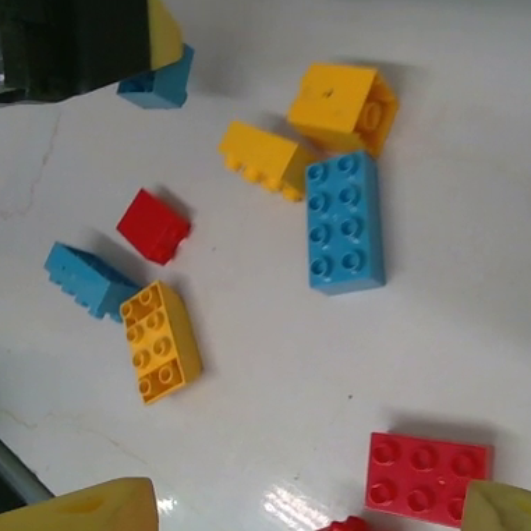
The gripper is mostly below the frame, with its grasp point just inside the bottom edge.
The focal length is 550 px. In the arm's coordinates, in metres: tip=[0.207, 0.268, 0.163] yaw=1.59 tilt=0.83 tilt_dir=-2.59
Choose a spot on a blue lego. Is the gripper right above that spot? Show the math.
Blue lego: at (347, 262)
Spot straight below the gripper: (476, 468)
Gap right in the image ~ -0.052 m
Gap up in the image ~ 0.089 m
Image right, in the arm's axes = (cos(yaw), sin(yaw)) = (cos(1.59), sin(1.59)) = (-0.019, 1.000)
Image up, in the arm's axes = (-sin(yaw), cos(yaw)) = (-1.000, -0.019)
Move = gap right * image right + gap up * image up = -0.052 * (-0.019, 1.000) + 0.089 * (-1.000, -0.019) = (-0.088, -0.054) m
Target = tip + move = (0.207, 0.268) + (-0.088, -0.054) = (0.119, 0.214) m
Distance to move = sqrt((-0.088)**2 + (-0.054)**2) = 0.103 m
Lined up (within 0.02 m)? 0.103 >= 0.02, so no
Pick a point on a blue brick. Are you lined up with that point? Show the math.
Blue brick: at (99, 289)
Spot straight below the gripper: (476, 468)
Gap right in the image ~ -0.204 m
Gap up in the image ~ 0.092 m
Image right, in the arm's axes = (cos(yaw), sin(yaw)) = (cos(1.59), sin(1.59)) = (-0.019, 1.000)
Image up, in the arm's axes = (-sin(yaw), cos(yaw)) = (-1.000, -0.019)
Move = gap right * image right + gap up * image up = -0.204 * (-0.019, 1.000) + 0.092 * (-1.000, -0.019) = (-0.088, -0.206) m
Target = tip + move = (0.207, 0.268) + (-0.088, -0.206) = (0.119, 0.062) m
Distance to move = sqrt((-0.088)**2 + (-0.206)**2) = 0.224 m
Lined up (within 0.02 m)? 0.224 >= 0.02, so no
